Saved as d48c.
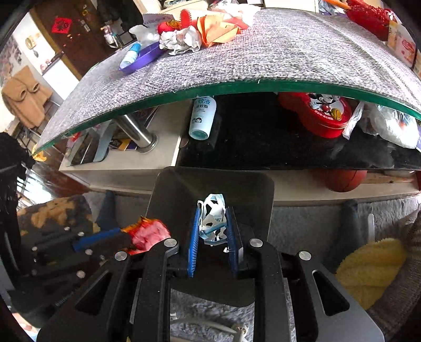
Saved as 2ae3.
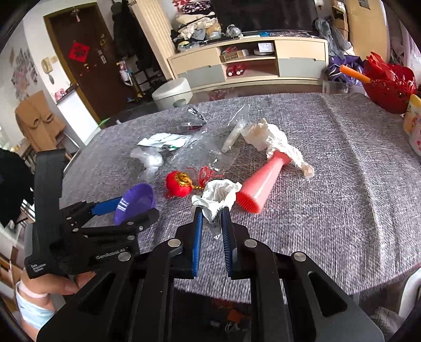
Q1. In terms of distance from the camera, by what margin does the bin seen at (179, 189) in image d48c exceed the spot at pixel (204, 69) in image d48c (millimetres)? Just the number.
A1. 142

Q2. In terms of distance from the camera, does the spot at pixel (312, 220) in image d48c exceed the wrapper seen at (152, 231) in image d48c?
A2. Yes

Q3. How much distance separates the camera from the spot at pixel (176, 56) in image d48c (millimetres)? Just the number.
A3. 148

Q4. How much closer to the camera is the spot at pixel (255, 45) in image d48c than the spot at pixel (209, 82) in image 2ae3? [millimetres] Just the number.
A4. 1269

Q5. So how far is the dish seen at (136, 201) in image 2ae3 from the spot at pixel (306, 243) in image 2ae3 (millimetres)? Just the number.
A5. 226

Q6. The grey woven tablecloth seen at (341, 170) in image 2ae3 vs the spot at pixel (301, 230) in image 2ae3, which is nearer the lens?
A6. spot at pixel (301, 230) in image 2ae3

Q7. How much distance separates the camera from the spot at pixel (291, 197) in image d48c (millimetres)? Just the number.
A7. 356

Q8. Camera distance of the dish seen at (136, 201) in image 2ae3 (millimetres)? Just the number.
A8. 219

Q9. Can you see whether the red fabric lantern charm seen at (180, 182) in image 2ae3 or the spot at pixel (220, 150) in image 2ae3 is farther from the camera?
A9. spot at pixel (220, 150) in image 2ae3

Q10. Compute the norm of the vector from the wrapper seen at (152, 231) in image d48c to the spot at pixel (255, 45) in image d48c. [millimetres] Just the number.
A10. 218

